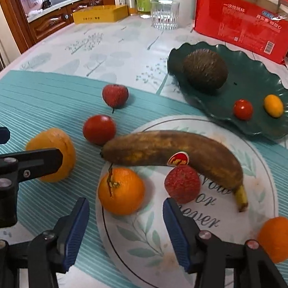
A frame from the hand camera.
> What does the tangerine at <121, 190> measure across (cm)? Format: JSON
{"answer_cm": 3.9}
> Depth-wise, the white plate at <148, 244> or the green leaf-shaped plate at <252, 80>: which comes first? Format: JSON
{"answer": "white plate"}
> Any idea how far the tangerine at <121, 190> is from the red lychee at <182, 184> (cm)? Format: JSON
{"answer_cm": 5.1}
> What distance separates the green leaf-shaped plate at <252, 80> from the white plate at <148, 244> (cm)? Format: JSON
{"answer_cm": 32.1}
